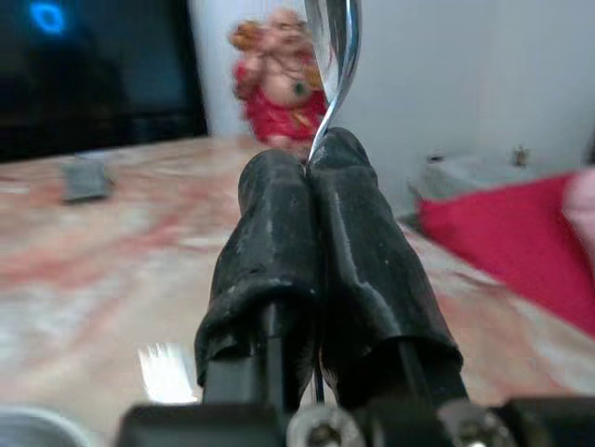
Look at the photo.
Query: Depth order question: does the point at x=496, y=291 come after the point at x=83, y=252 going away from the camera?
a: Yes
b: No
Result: b
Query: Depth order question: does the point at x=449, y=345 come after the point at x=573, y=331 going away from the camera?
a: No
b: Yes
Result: a
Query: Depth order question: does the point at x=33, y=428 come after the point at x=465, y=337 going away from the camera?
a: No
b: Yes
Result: a
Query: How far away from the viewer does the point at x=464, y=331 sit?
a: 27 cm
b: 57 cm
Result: a
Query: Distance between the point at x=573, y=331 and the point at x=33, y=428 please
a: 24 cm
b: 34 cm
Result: b
